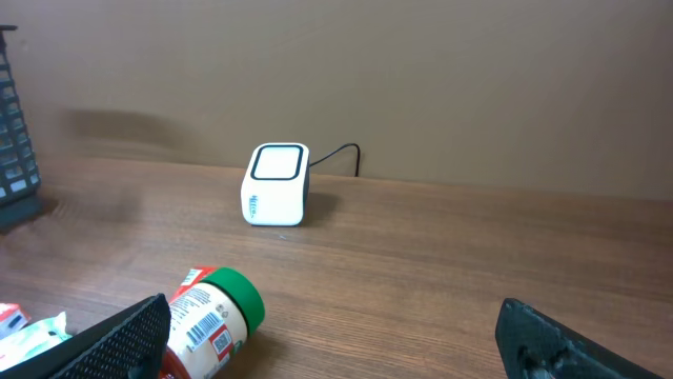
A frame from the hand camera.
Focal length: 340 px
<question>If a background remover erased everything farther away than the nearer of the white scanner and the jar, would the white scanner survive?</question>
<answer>no</answer>
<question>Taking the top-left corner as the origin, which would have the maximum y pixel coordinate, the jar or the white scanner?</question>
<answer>the jar</answer>
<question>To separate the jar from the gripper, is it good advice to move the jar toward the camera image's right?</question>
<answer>no</answer>
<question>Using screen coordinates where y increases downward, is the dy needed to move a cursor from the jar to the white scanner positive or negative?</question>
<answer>negative</answer>
